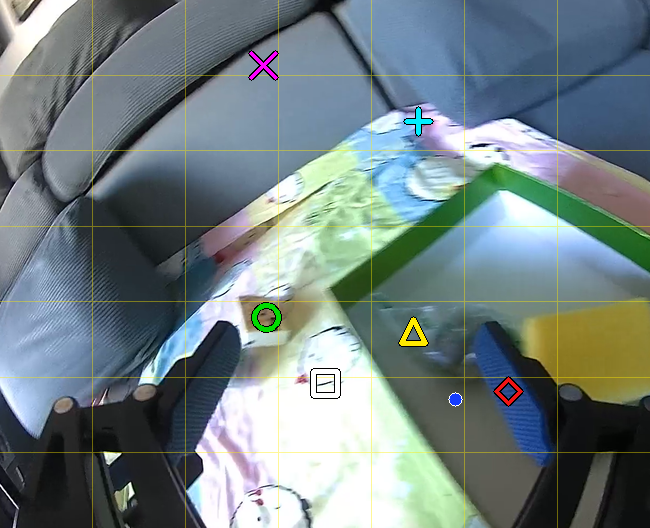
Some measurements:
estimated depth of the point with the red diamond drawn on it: 8.6 centimetres.
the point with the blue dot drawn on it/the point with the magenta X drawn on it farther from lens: The point with the magenta X drawn on it.
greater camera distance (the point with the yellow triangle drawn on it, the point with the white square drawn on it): The point with the white square drawn on it.
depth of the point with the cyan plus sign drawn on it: 60.9 centimetres.
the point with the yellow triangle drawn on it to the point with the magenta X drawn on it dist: 60.0 centimetres.
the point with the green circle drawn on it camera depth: 39.8 centimetres.
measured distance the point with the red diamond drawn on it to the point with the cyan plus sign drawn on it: 63.7 centimetres.
